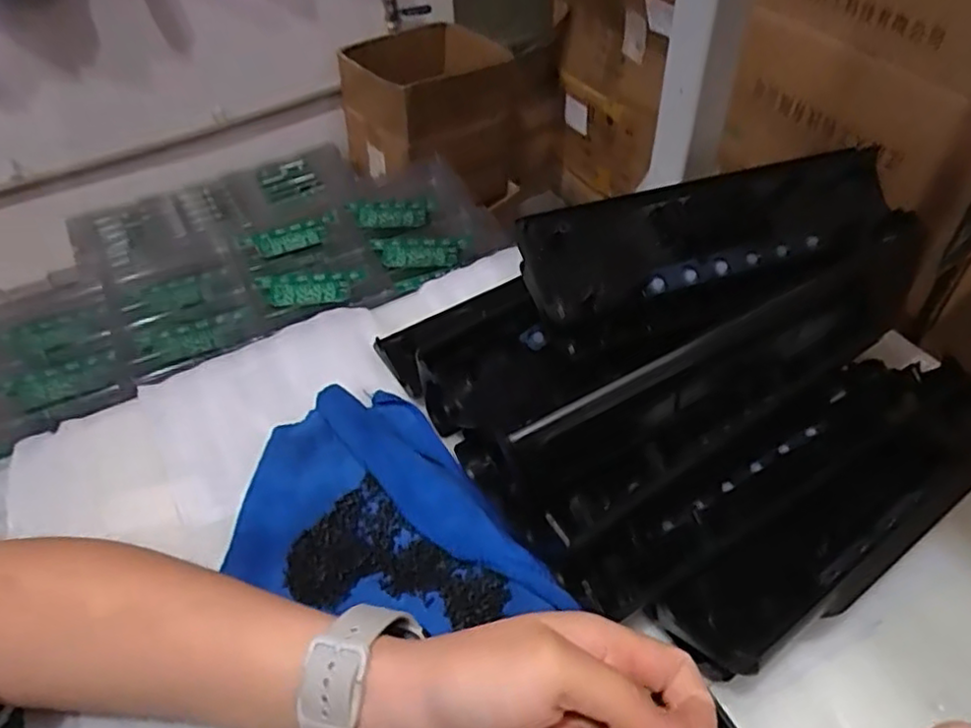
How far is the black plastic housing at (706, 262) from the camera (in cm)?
37.9
